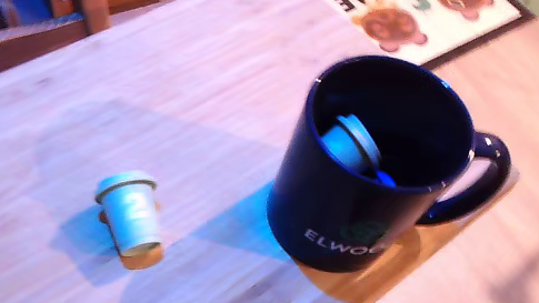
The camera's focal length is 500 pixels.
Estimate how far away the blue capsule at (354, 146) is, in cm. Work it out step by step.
Actual size ≈ 3.3 cm
Endpoints: (333, 125), (375, 167)
Size in pixels = √((375 - 333)² + (167 - 125)²) = 59 px
Depth = focal length × actual size / size in pixels = 500 × 3.3 / 59 = 28.0 cm
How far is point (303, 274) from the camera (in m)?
0.30
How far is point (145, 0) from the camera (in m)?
1.36
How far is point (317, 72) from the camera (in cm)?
38.0
